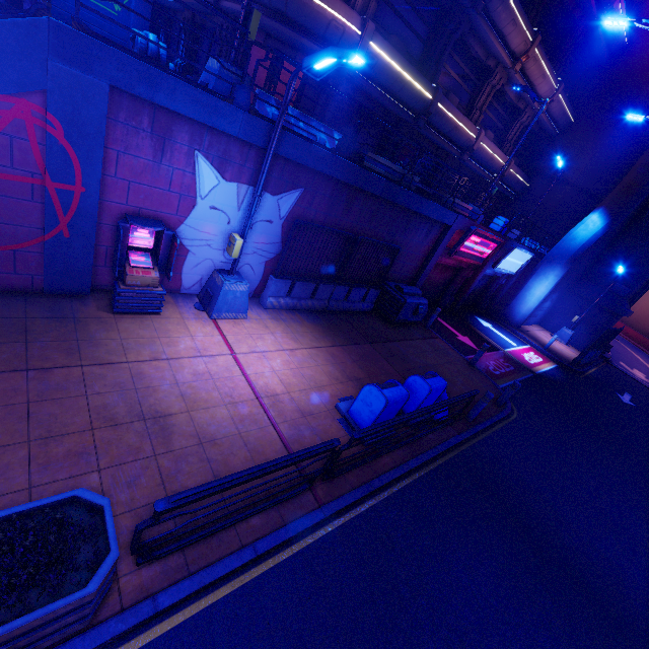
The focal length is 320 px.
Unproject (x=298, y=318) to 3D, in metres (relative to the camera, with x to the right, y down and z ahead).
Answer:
(-0.82, -0.18, 10.30)

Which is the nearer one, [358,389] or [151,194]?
[151,194]

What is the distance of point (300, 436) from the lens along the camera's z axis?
6379 millimetres

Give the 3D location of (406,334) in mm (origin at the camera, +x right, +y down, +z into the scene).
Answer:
(3260, 385, 12961)

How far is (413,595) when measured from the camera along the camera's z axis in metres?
4.97

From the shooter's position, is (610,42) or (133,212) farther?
(610,42)

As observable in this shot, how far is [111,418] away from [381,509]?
4911mm

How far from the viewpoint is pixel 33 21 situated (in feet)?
14.9

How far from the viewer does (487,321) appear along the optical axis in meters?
20.8

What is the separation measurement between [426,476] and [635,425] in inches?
626

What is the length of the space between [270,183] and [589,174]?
26088 mm

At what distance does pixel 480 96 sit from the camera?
18.3m

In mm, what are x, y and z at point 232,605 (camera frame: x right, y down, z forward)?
(-1128, 3459, 3988)

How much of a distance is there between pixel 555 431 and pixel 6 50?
16606 mm

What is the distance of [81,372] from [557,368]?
21903mm

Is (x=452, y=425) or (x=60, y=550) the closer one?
(x=60, y=550)

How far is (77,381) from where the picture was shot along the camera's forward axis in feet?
17.6

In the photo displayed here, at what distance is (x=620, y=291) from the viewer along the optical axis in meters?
22.9

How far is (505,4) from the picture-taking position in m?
14.5

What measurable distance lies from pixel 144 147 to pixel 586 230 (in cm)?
2386

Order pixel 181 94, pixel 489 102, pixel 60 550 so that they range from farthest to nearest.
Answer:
pixel 489 102
pixel 181 94
pixel 60 550

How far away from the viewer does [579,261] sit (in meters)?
21.4

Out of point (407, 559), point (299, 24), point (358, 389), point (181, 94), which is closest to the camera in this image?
point (407, 559)
